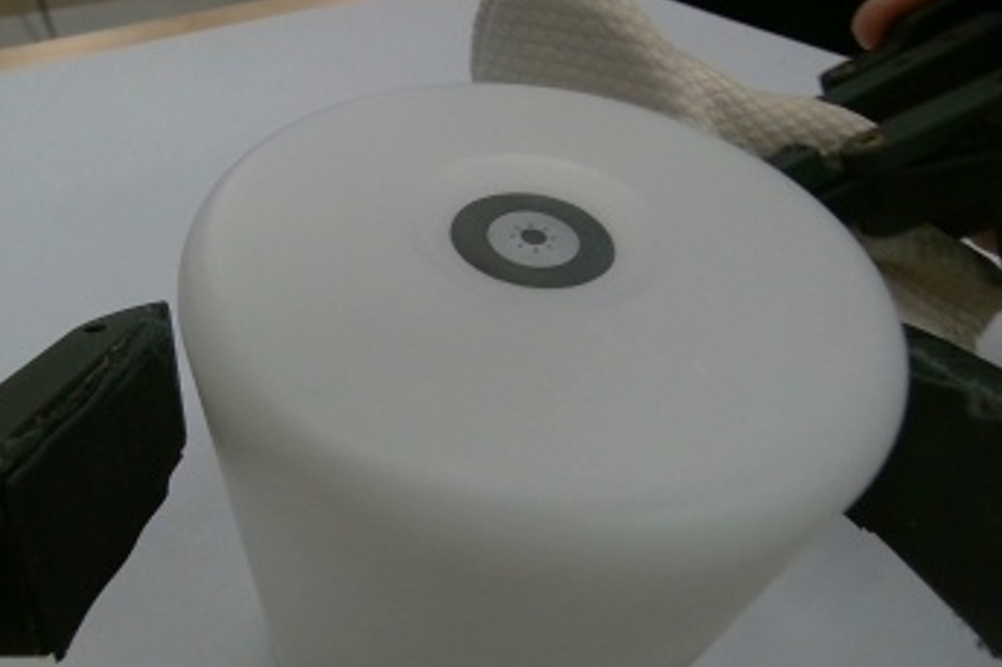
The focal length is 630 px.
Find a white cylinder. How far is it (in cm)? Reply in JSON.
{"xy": [531, 391], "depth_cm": 5.4}
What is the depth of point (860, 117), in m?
0.140
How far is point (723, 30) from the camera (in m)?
0.458
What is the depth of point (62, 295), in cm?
24.0
